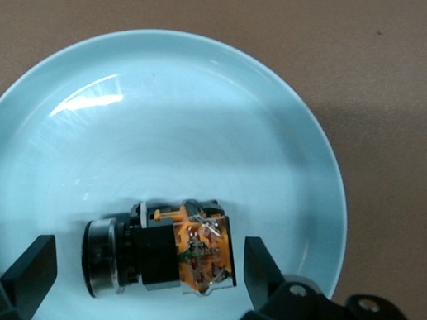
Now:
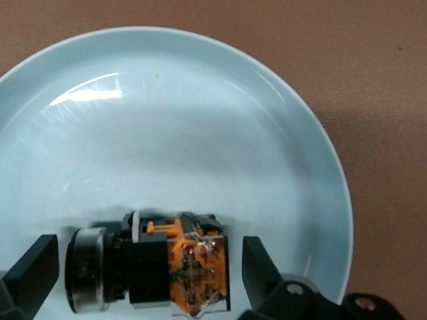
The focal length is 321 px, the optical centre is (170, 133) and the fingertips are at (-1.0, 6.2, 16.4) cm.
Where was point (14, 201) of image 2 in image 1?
[29, 200]
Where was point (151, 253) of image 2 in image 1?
[159, 237]
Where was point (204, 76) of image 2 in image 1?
[199, 72]
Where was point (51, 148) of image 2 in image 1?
[61, 148]
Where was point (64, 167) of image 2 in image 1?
[73, 165]
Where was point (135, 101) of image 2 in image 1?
[136, 99]
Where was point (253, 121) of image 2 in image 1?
[249, 114]
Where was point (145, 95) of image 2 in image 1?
[144, 93]
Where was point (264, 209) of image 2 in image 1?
[264, 195]
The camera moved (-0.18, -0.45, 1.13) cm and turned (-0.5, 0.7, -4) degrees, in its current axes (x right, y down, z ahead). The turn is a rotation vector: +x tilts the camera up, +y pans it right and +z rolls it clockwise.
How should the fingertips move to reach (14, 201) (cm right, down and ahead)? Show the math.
Match in image 1: (29, 200)
Lens distortion: small
Corrected for the turn = (29, 200) rotated by (0.5, -0.7, 4) degrees = (20, 187)
Disparity in y = 187 - 201 = -14 px
Pixels from centre = 187 - 133 = 54 px
Depth = (focal length * move down - pixels from centre * move ahead) / disparity = (321 * (-0.45) - 54 * 1.13) / (-14) = (-144.45 - 61.02) / (-14) = -205.47 / (-14) = 14.7 cm
Right of the camera = (x - centre x) * depth / focal length = (14 - 170) * 14.7 / 321 = -7.1 cm
Down from the camera = (y - centre y) * depth / focal length = (201 - 133) * 14.7 / 321 = 3.1 cm
From the fingertips = (right, down, depth) - fingertips = (-7.1, 3.1, 14.7) - (-1.0, 6.2, 16.4) = (-6.1, -3.1, -1.7) cm
Would closing now pinch that exact spot? no
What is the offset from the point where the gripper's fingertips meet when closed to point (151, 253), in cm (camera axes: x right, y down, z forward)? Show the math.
Match in image 1: (159, 237)
Lens distortion: small
Corrected for the turn = (159, 237) rotated by (0.5, -0.7, 4) degrees = (148, 233)
Disparity in y = 233 - 253 = -20 px
Pixels from centre = 233 - 133 = 100 px
Depth = (focal length * move down - pixels from centre * move ahead) / disparity = (321 * (-0.45) - 100 * 1.13) / (-20) = (-144.45 - 113) / (-20) = -257.45 / (-20) = 12.9 cm
Right of the camera = (x - centre x) * depth / focal length = (151 - 170) * 12.9 / 321 = -0.8 cm
Down from the camera = (y - centre y) * depth / focal length = (253 - 133) * 12.9 / 321 = 4.8 cm
From the fingertips = (right, down, depth) - fingertips = (-0.8, 4.8, 12.9) - (-1.0, 6.2, 16.4) = (0.2, -1.4, -3.5) cm
Would closing now pinch that exact spot? maybe
